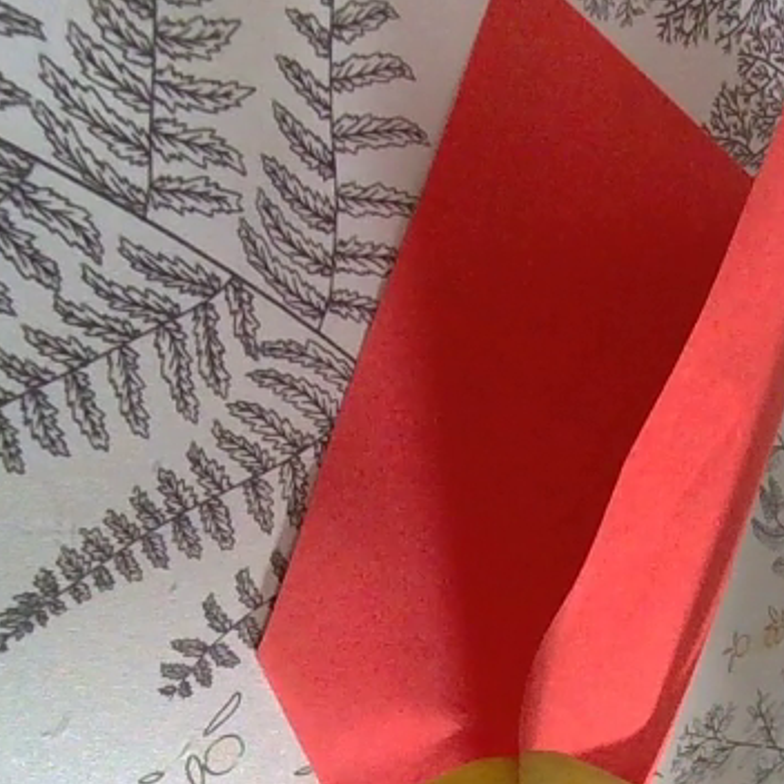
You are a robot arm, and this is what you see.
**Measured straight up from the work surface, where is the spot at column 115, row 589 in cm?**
0.0 centimetres

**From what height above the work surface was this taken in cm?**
9.9 centimetres

